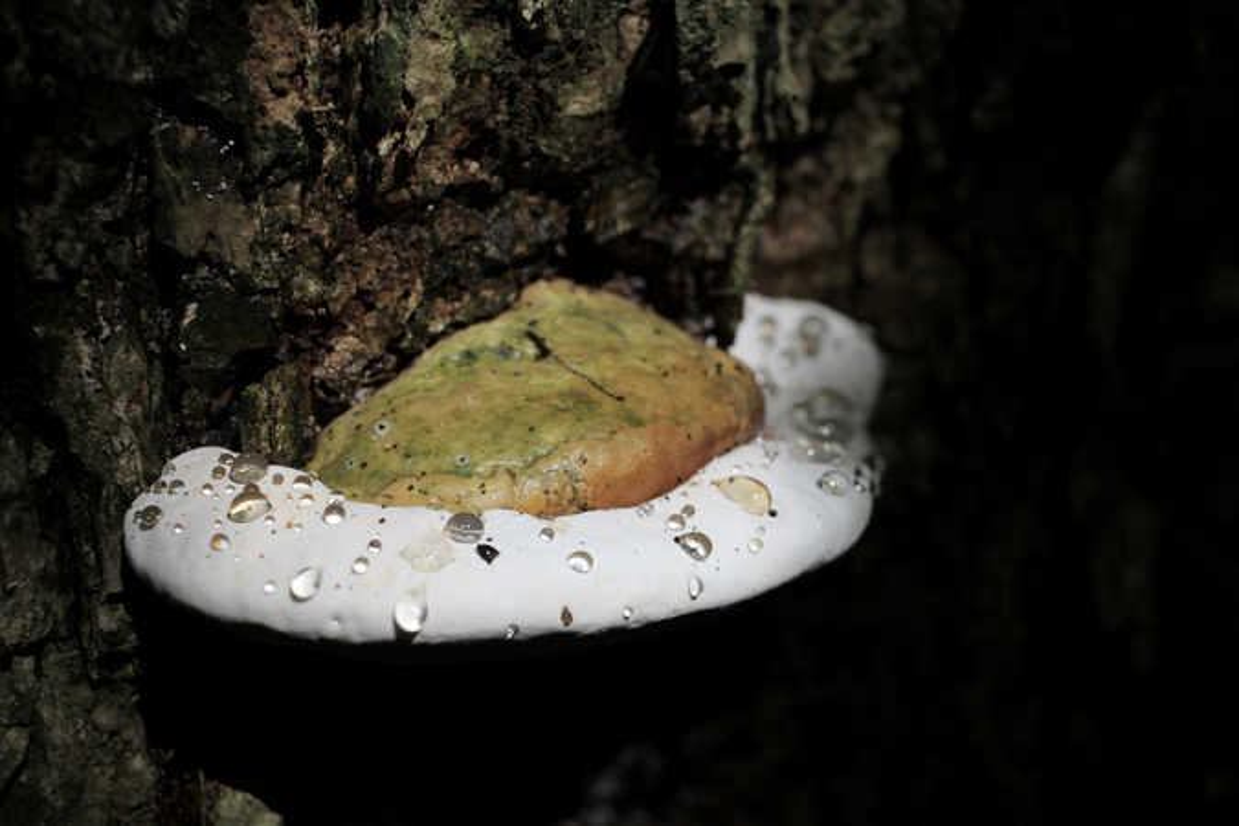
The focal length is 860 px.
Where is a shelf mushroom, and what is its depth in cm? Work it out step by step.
Pixel: (522, 555)
Endpoints: (153, 588), (874, 461)
Span in the image = √((874 − 153)² + (588 − 461)²) = 732 px
Real span ≈ 11.5 cm
Depth = focal length × real span ÷ span in the image = 860 × 11.5 ÷ 732 = 13.5 cm
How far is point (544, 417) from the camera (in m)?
0.155
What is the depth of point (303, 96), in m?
0.155
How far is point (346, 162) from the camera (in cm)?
16.3
